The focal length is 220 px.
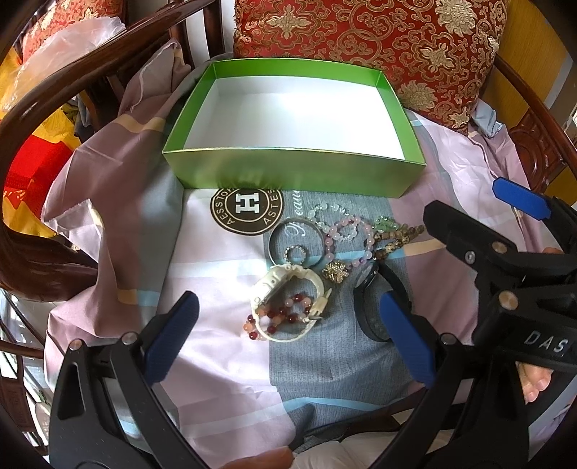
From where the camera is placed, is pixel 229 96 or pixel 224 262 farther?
pixel 229 96

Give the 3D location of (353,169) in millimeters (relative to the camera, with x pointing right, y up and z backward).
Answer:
(66, 60, -209)

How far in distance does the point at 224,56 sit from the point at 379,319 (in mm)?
502

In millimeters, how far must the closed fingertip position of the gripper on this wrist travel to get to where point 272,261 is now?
88

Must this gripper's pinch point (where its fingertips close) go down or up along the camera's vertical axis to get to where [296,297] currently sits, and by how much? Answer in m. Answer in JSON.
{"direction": "down", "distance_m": 0.030}

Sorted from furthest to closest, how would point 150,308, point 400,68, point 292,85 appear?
point 292,85, point 400,68, point 150,308

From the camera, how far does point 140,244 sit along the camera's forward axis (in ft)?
0.63

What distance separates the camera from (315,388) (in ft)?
0.56

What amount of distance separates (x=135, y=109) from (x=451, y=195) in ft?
1.37

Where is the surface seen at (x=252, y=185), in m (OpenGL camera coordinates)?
(-0.041, 0.049, -0.247)

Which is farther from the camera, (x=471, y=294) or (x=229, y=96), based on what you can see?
(x=229, y=96)

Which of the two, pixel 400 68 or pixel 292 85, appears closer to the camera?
pixel 400 68

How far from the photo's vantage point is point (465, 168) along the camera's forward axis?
0.874 ft

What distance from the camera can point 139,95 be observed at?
16.7 cm

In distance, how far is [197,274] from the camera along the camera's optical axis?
0.21 m

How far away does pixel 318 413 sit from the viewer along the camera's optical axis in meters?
0.20

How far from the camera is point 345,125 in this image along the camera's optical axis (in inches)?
11.69

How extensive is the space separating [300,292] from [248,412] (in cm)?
15.8

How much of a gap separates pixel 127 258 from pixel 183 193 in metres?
0.10

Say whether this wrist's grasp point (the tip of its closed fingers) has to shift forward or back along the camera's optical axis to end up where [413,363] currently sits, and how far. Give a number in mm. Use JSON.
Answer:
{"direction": "back", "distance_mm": 65}

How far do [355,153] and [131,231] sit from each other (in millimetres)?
240

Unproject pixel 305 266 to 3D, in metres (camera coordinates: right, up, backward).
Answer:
(0.018, -0.037, -0.218)

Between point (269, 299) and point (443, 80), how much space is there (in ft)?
1.32

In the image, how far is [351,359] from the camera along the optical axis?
175 millimetres

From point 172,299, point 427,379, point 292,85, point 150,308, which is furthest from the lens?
point 292,85

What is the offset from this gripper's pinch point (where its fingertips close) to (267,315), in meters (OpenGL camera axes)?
(-0.019, -0.044, -0.061)

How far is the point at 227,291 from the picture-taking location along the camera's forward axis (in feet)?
0.66
